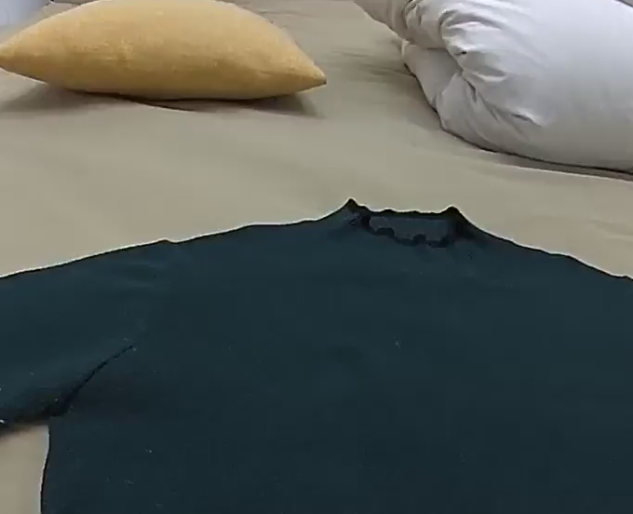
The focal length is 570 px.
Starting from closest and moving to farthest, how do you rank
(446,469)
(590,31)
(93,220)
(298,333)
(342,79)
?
1. (446,469)
2. (298,333)
3. (93,220)
4. (590,31)
5. (342,79)

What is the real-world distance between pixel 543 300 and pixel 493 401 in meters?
0.127

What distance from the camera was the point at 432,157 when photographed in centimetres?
61.7

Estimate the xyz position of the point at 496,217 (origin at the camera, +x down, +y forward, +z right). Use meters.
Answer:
(-0.042, 0.514, 0.167)

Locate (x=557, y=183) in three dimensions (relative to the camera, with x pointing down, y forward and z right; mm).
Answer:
(-92, 602, 271)

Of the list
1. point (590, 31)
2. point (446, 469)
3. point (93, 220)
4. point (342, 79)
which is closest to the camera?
point (446, 469)

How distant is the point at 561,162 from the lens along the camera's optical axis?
640 mm

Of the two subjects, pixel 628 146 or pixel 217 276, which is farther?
pixel 628 146

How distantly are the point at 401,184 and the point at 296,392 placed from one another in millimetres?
297

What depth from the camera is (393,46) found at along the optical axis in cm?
120.0

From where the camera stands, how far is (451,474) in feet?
0.866

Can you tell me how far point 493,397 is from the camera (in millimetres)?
312

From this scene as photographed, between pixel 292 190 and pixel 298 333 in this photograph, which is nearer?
pixel 298 333

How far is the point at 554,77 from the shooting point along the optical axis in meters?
0.581

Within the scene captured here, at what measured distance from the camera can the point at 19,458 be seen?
242 millimetres

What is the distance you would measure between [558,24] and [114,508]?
64.4cm

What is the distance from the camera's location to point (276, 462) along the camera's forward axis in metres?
0.259

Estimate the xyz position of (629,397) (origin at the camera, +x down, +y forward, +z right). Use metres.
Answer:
(0.077, 0.323, 0.206)

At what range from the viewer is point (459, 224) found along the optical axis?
18.63 inches

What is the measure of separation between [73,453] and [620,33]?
2.293ft

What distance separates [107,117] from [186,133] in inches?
4.66

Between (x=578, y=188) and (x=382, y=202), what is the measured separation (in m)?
0.262

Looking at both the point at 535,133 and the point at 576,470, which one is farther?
the point at 535,133
